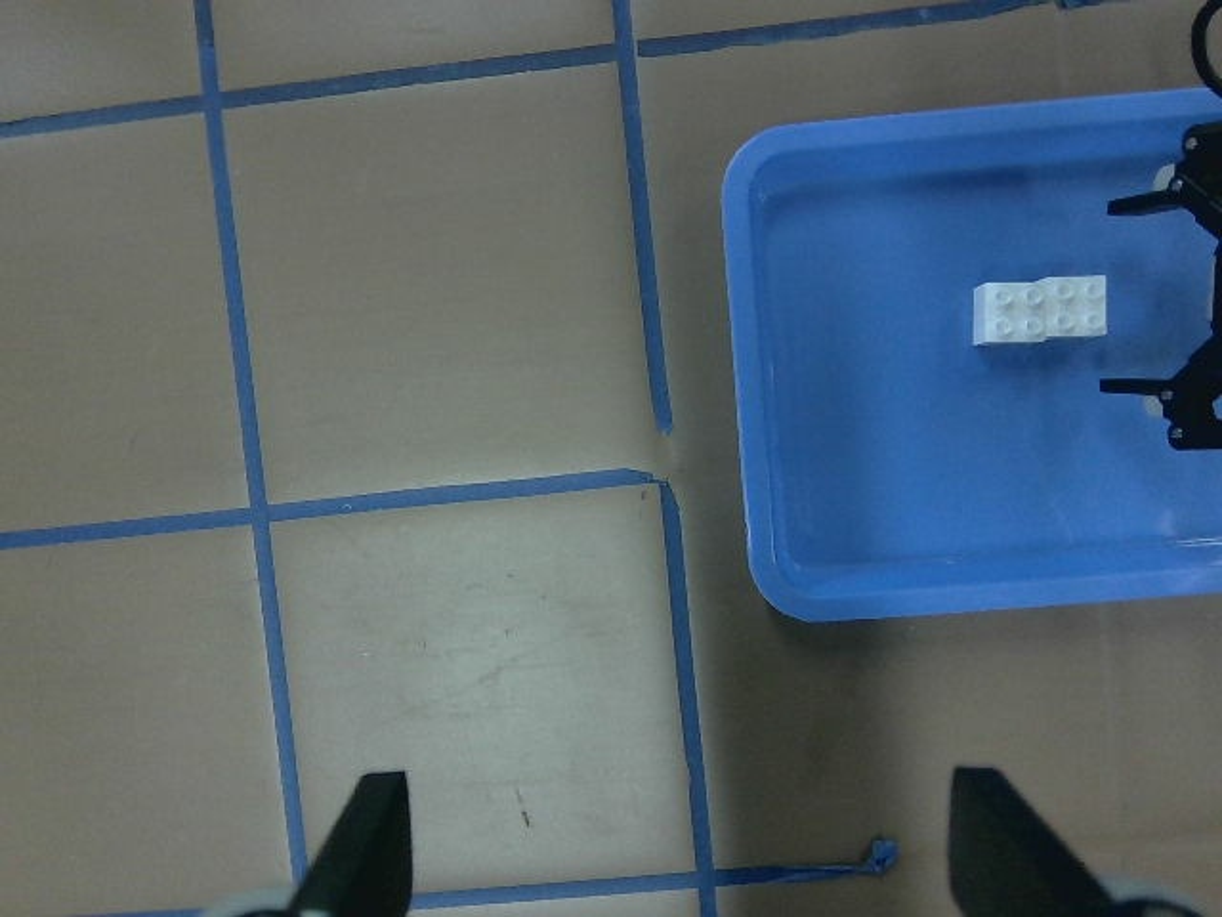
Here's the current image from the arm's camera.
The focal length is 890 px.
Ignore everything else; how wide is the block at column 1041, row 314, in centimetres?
3.1 centimetres

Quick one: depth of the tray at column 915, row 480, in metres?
0.502 metres

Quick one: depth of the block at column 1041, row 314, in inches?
18.7 inches

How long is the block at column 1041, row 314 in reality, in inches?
2.7 inches

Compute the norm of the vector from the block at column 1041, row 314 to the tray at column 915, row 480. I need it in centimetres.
11.0 centimetres

